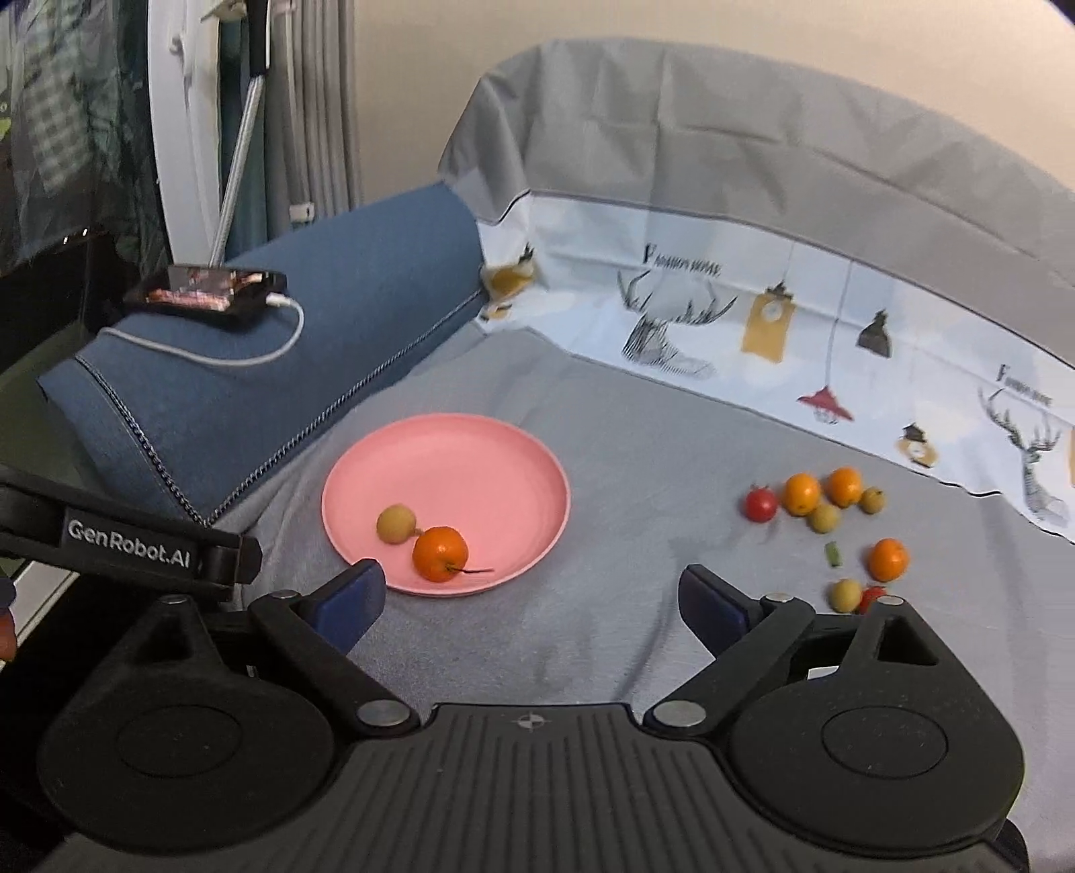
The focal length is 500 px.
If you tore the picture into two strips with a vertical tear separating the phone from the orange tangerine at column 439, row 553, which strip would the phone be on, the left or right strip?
Left
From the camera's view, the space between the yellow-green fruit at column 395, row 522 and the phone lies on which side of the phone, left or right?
Right
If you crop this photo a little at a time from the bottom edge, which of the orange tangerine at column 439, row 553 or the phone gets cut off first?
The orange tangerine
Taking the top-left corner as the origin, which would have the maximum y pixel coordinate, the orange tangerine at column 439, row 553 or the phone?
The orange tangerine
